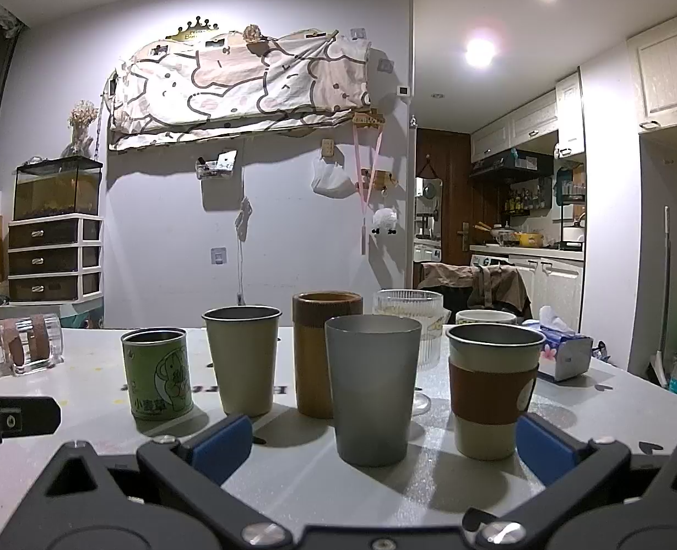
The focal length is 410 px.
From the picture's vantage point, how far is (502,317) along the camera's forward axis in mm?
407

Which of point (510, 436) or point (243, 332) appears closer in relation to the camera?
point (510, 436)

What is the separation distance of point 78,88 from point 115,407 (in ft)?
5.108

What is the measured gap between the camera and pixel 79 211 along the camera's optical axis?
121.6 centimetres

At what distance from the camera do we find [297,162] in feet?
4.683

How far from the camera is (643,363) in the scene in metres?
1.517

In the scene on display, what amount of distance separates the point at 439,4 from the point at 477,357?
1806 mm

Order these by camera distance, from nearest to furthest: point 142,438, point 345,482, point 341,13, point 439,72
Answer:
point 345,482 → point 142,438 → point 341,13 → point 439,72

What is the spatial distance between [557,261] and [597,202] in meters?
0.501

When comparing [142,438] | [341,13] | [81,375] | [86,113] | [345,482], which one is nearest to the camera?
[345,482]

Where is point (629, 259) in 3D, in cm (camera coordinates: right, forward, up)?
(133.2, 155.5, 10.4)

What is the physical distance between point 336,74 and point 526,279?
1.875m

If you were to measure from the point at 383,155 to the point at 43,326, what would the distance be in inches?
47.61

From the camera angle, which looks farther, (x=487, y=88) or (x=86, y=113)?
(x=487, y=88)

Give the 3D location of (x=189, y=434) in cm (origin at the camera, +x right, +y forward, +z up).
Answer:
(-15.0, 36.3, -15.1)

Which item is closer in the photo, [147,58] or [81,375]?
[81,375]

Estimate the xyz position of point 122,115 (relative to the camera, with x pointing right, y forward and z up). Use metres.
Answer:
(-0.822, 1.307, 0.610)

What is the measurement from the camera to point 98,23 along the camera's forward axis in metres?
1.311

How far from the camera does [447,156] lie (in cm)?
362.6

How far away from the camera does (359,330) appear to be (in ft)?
1.193

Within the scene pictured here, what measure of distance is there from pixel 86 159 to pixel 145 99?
310 mm

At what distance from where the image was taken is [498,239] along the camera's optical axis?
323.6 centimetres

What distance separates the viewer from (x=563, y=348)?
0.476 metres
